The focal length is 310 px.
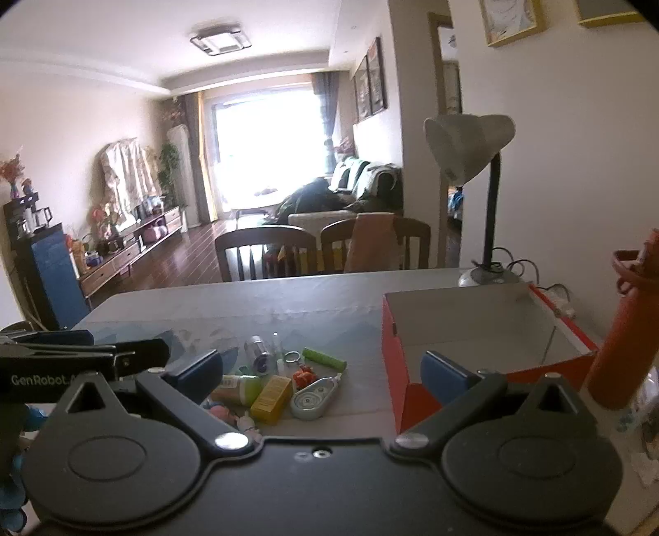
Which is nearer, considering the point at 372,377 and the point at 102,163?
the point at 372,377

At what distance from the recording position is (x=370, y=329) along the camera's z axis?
56.0cm

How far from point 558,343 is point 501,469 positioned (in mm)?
447

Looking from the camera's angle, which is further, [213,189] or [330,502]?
[213,189]

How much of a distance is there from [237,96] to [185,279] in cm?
313.1

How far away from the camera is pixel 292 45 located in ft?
9.964

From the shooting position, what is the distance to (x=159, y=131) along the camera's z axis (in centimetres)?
380.8

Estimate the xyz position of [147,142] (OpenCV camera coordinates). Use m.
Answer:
(-2.526, -1.969, 3.529)

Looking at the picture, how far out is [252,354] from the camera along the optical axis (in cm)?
45.9

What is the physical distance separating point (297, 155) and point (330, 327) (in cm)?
450.2

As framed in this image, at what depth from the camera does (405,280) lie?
0.732 meters

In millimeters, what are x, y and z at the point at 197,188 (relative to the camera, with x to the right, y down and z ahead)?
(-2037, -1488, 4500)

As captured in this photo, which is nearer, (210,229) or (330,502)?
(330,502)

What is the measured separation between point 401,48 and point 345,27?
3.355 ft

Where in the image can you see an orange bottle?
(626, 351)

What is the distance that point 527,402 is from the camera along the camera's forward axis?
64 mm

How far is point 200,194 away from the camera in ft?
14.910

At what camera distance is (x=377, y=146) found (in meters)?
2.712
